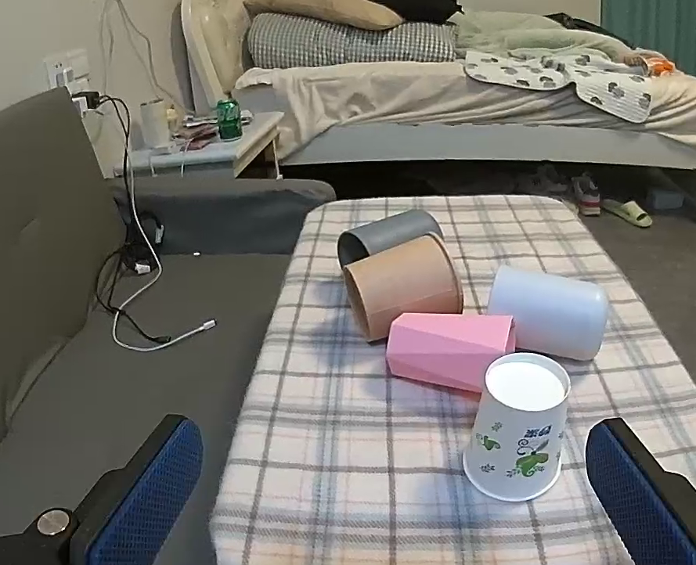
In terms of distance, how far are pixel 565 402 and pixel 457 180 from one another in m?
1.874

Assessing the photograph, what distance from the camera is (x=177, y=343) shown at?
79.9 cm

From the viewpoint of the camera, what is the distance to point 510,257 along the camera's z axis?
22.01 inches

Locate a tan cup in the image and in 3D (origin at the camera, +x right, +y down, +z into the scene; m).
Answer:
(403,282), at (0.048, 0.000, 0.414)

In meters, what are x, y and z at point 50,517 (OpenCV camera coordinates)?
(-0.055, 0.041, 0.067)

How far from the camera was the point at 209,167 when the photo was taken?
4.036 feet

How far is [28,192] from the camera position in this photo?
2.507 feet

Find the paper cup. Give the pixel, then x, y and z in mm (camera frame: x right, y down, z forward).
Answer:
(517, 429), at (98, 87, 261)

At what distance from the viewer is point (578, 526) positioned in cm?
26.0

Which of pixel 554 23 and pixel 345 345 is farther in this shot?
pixel 554 23

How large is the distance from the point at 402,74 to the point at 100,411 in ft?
4.714

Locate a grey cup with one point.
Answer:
(387, 235)

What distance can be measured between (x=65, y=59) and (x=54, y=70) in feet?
0.175

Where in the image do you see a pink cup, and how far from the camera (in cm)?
(450, 350), 35.4 cm

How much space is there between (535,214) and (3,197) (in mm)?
906

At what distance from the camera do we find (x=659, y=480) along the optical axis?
7.2cm

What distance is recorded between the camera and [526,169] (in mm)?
1996

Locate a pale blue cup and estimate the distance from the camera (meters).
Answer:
[552,315], 0.374 meters

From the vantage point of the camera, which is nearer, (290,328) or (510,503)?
(510,503)

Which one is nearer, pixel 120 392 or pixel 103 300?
pixel 120 392

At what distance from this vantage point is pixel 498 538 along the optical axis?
0.264 metres

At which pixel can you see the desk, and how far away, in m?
[380, 502], 0.301 m

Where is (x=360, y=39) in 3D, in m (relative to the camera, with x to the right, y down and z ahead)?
(0.033, -0.936, 1.693)
